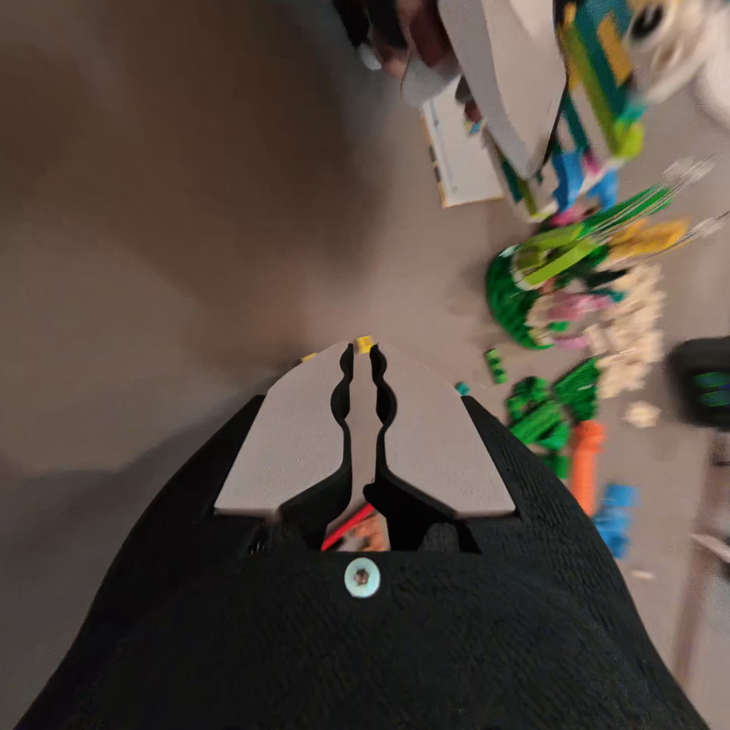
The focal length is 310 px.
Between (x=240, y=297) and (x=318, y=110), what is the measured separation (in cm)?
11.2

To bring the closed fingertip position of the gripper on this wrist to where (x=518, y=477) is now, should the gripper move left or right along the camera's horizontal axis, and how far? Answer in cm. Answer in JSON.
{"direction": "right", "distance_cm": 3.6}

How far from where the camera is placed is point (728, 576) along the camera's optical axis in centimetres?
31.1

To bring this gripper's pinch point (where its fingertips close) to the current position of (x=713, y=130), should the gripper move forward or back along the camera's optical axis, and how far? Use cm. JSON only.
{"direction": "forward", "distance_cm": 15.6}

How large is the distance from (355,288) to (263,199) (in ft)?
0.21

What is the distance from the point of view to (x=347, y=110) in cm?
17.2

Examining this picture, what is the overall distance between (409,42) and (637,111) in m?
0.08

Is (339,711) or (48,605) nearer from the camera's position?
(339,711)

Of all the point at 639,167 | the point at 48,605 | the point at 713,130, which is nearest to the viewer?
the point at 48,605

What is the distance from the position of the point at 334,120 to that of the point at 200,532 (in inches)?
7.93

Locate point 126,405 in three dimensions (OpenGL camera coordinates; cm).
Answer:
(-10.8, -1.9, -13.9)

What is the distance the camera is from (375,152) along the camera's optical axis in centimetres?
17.9

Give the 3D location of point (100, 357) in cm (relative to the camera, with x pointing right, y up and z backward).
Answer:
(-11.7, 0.3, -13.5)

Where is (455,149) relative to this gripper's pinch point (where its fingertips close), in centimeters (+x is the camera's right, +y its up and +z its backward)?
(5.9, 13.1, -5.3)

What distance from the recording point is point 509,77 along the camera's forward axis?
85 mm

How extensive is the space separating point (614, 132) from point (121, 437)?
0.680ft

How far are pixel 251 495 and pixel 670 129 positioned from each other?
0.44 metres

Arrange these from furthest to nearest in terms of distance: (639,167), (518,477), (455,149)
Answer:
(639,167) > (455,149) > (518,477)

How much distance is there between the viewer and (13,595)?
12.7cm

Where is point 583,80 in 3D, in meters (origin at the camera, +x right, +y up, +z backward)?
(0.059, 0.077, -0.083)

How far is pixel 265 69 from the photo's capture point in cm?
15.6

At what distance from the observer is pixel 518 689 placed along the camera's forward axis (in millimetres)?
39

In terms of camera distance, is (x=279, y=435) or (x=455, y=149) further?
(x=455, y=149)

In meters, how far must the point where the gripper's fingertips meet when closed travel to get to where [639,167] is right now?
0.31

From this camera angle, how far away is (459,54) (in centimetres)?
8.9

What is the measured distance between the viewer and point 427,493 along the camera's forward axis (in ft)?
0.22

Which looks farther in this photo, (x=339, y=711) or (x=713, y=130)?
(x=713, y=130)
